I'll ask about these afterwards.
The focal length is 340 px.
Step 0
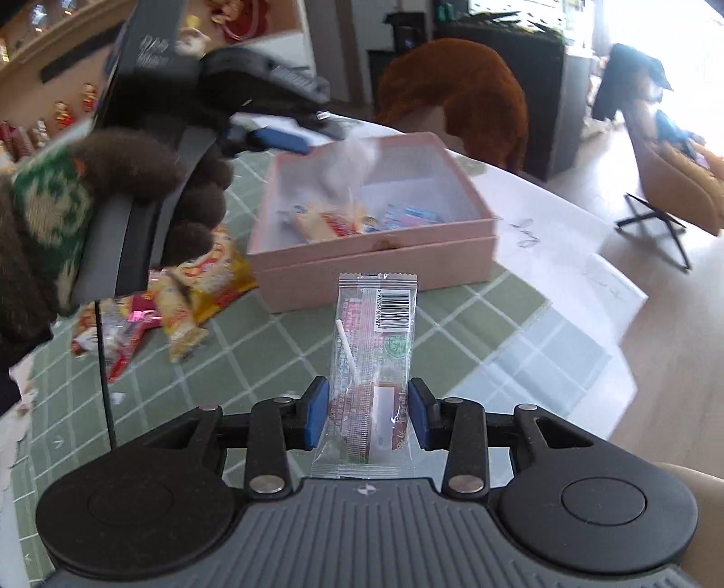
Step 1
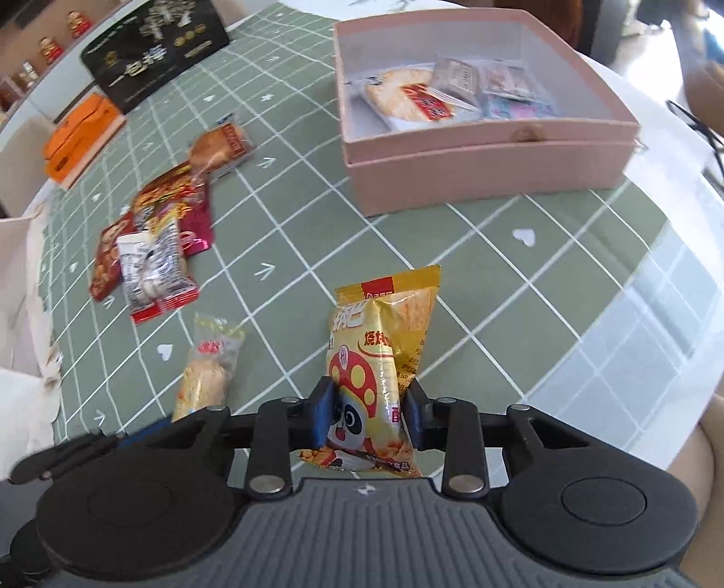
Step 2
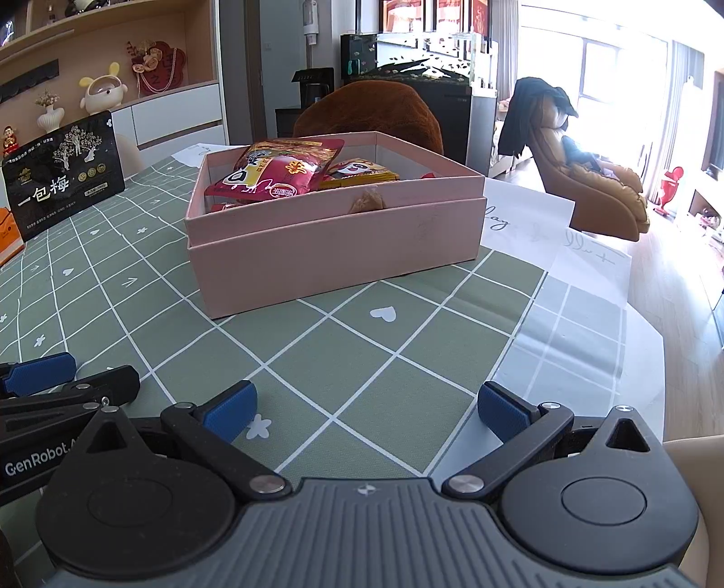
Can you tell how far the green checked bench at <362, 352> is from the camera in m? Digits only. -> 0.178
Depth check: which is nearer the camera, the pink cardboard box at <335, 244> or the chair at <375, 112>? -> pink cardboard box
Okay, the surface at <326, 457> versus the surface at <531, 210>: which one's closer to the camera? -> surface at <326, 457>
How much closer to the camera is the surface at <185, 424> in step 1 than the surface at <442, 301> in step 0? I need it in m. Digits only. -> 0.207
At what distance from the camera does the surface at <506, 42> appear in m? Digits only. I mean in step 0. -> 1.346
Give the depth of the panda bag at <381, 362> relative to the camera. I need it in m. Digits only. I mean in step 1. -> 0.116
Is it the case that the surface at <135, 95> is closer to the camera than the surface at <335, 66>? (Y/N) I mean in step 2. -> Y.
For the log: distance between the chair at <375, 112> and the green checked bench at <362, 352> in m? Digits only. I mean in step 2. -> 0.937
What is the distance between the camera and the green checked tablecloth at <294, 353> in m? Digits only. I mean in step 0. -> 0.265
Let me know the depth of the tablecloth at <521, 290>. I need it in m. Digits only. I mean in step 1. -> 0.189
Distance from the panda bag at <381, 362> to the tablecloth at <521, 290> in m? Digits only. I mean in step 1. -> 0.118
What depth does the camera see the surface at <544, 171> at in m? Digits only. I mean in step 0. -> 1.734
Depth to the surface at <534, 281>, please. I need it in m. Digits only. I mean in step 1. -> 0.189
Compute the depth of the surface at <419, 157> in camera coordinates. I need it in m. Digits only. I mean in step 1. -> 0.173
